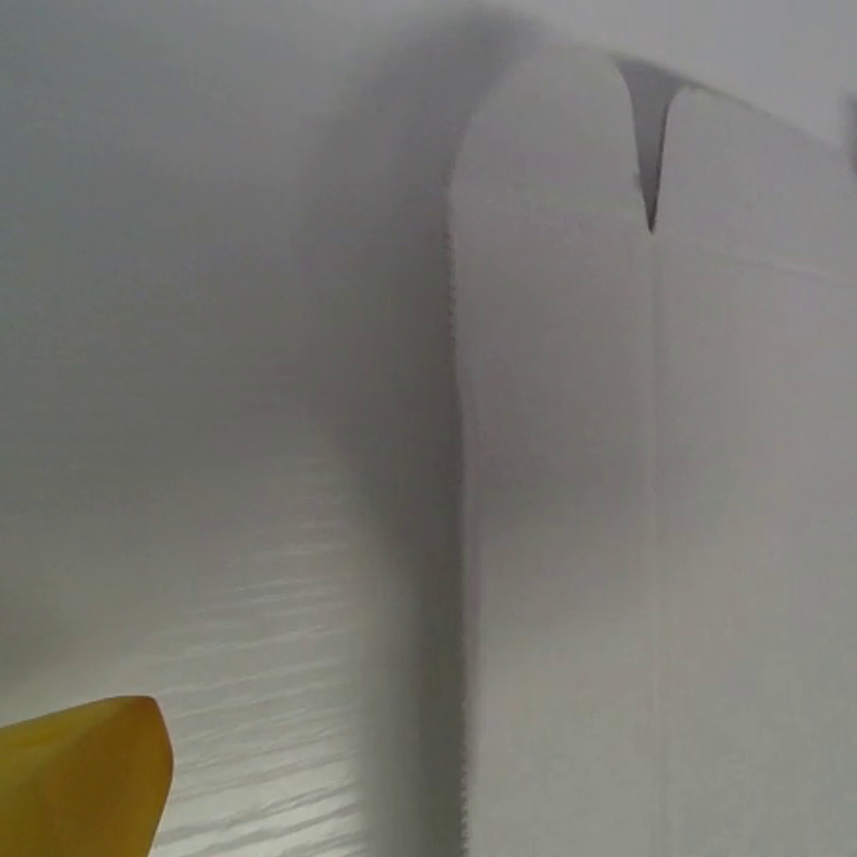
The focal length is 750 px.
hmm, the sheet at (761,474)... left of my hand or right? Hmm, right.
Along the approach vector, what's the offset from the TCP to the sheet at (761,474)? Something like 4.0 in.
